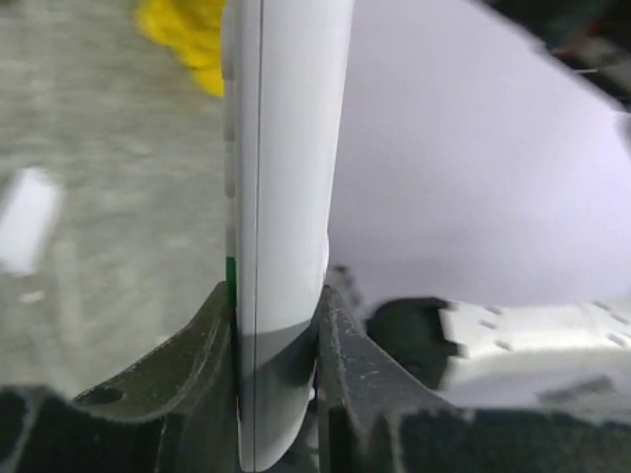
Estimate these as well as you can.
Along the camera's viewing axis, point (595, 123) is 27.5in out.
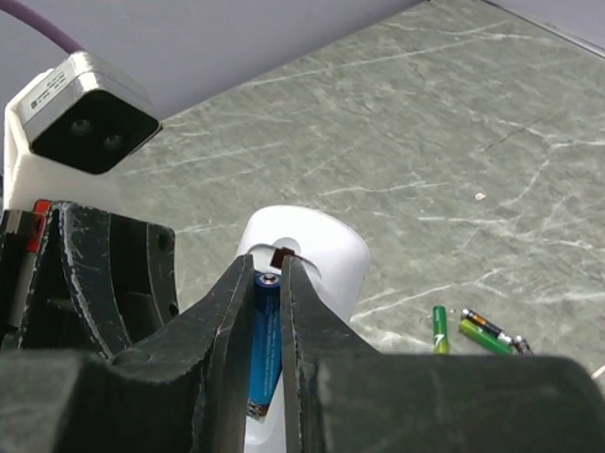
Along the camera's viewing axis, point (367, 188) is 20.2in out.
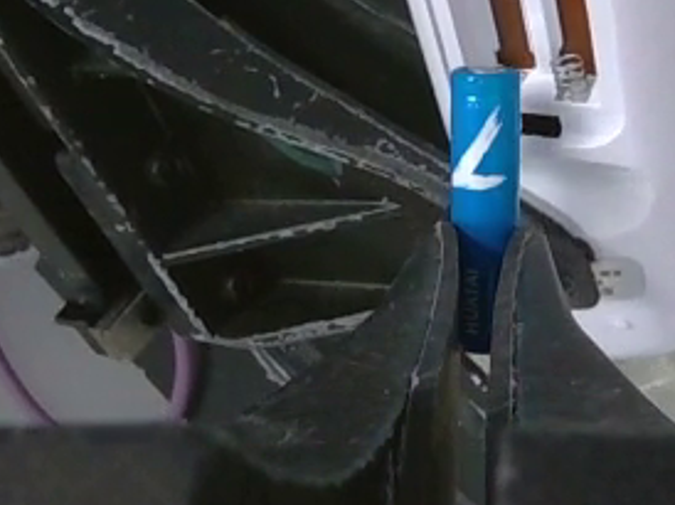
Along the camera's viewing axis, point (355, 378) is 3.6in out.
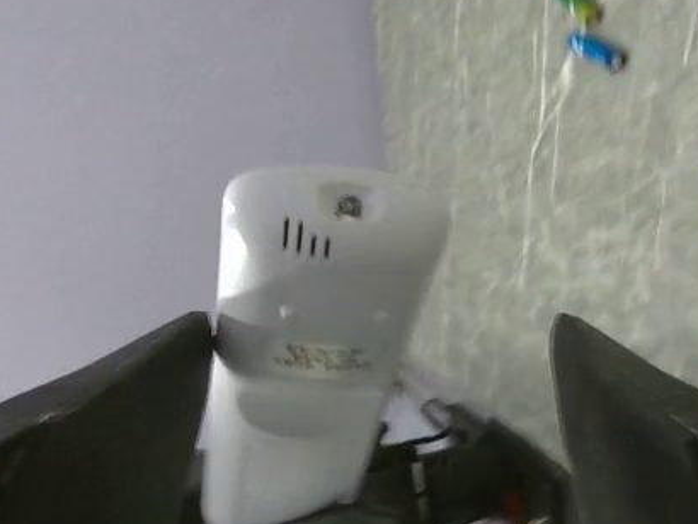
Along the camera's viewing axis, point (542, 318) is 18.1in out.
